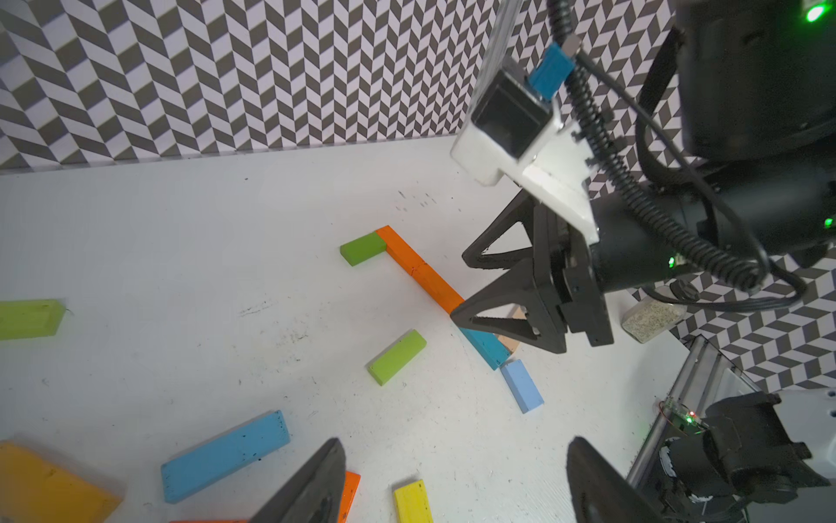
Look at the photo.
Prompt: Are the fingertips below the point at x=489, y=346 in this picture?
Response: Yes.

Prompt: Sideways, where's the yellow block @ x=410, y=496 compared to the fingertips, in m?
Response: Close to 0.031 m to the left.

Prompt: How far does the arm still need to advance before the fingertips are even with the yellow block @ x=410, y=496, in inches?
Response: I'd say 3.7 in.

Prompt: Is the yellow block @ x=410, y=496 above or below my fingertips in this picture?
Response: The yellow block @ x=410, y=496 appears below the fingertips in the picture.

